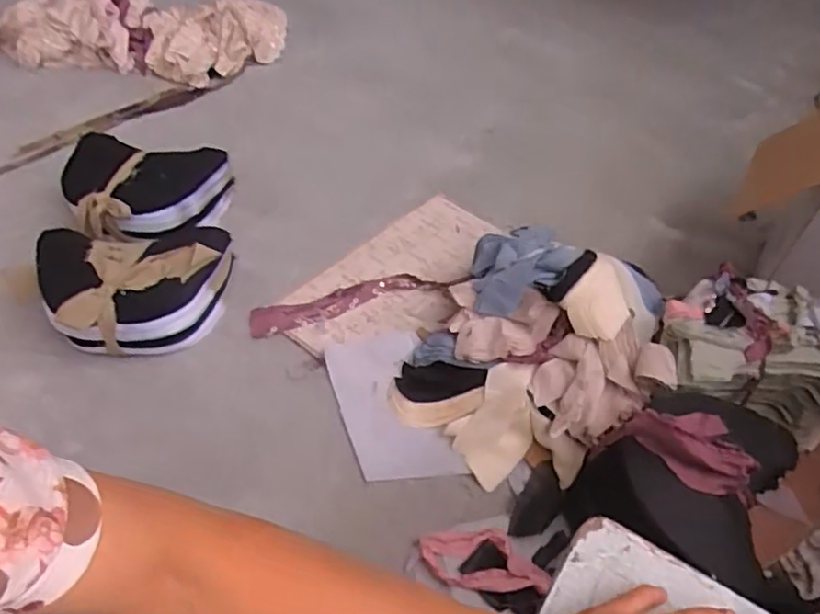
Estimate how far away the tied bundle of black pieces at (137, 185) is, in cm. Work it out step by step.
Endpoints: (60, 181), (229, 202)
True span ≈ 32.3 cm
Apparent span = √((229 - 60)² + (202 - 181)²) = 170 px
Focal length ≈ 640 px
Distance from the camera = focal length · true span / apparent span = 640 · 32.3 / 170 = 121.6 cm
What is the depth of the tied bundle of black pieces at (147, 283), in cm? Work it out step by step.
Endpoints: (36, 278), (230, 276)
True span ≈ 32.0 cm
Apparent span = √((230 - 36)² + (278 - 276)²) = 194 px
Distance from the camera = focal length · true span / apparent span = 640 · 32.0 / 194 = 105.6 cm
